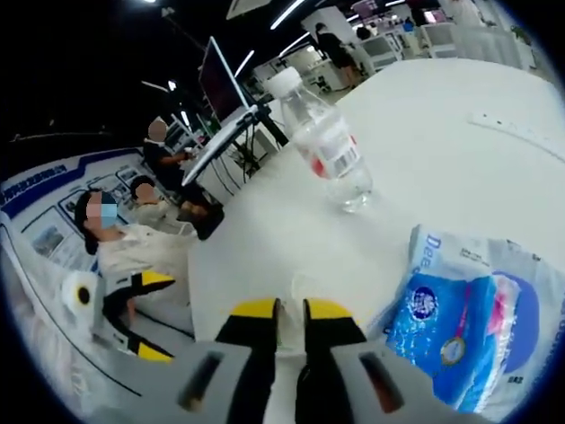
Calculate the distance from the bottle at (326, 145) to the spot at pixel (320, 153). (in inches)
My estimate is 0.4 in.
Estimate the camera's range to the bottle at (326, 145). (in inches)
Close to 6.3 in.
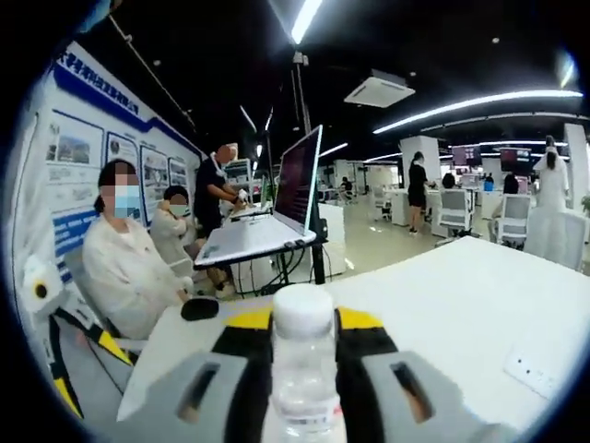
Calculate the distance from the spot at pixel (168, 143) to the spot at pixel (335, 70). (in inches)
My estimate is 123.7 in.
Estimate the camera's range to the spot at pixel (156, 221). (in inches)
Close to 48.1 in.
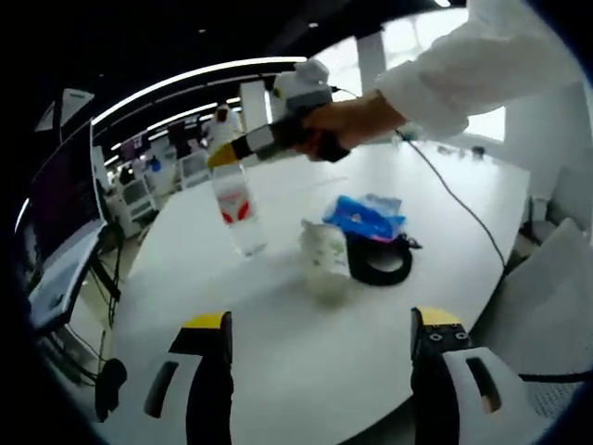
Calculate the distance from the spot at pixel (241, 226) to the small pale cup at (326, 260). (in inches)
My estimate is 5.7 in.
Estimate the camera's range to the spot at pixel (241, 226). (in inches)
Close to 11.4 in.
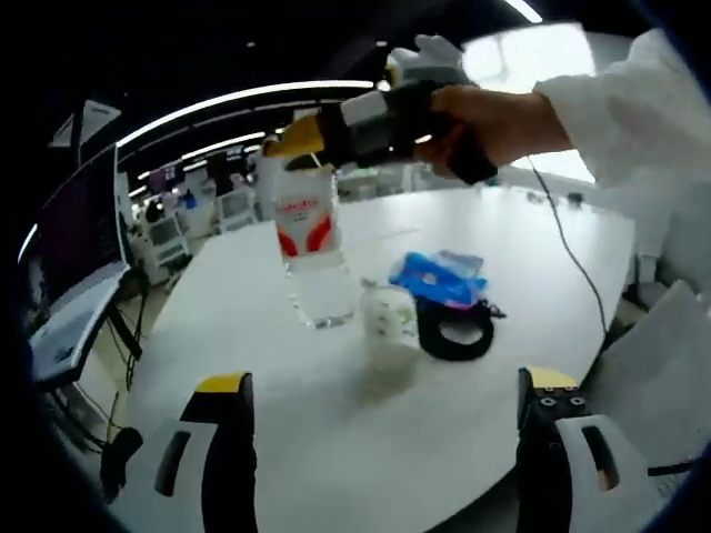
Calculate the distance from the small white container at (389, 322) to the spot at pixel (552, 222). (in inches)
My estimate is 34.8 in.
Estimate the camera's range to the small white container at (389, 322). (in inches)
Close to 9.4 in.
